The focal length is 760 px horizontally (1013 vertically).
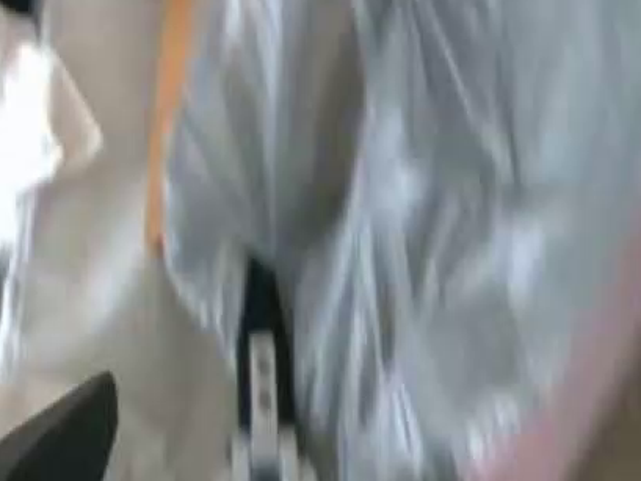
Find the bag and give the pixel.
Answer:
(492, 47)

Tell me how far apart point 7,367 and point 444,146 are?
530mm

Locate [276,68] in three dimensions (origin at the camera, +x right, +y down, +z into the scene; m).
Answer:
(-0.014, -0.042, 0.252)

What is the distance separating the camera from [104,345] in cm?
66.7

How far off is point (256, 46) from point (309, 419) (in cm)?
9.9

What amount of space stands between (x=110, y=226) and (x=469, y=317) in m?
0.550

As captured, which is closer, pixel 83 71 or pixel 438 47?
pixel 438 47

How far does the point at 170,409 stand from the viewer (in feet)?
2.183

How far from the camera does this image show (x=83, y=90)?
2.425 feet

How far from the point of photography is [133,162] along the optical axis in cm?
73.7

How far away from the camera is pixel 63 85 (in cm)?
70.9

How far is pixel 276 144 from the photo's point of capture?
0.868 feet

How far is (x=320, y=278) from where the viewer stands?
270 mm

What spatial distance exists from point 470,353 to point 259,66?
0.101 meters

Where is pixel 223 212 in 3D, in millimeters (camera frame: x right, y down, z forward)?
(-35, -8, 286)

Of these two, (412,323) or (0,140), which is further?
(0,140)

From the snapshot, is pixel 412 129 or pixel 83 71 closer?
pixel 412 129

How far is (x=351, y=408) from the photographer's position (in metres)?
0.249
